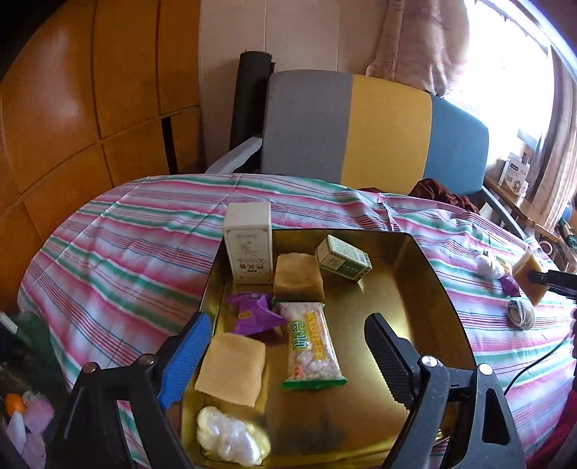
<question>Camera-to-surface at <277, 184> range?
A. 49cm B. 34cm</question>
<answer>A</answer>
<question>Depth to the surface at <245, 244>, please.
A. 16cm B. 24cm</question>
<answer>B</answer>
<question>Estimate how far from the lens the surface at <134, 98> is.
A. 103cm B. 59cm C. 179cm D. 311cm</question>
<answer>B</answer>
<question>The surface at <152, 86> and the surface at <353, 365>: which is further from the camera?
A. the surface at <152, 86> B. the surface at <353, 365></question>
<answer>A</answer>
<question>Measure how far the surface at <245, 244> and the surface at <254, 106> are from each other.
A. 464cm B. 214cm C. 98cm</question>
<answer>C</answer>
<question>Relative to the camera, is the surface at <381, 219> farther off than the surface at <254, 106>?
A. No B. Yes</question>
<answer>A</answer>
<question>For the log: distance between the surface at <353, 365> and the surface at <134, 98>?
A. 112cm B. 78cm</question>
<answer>A</answer>
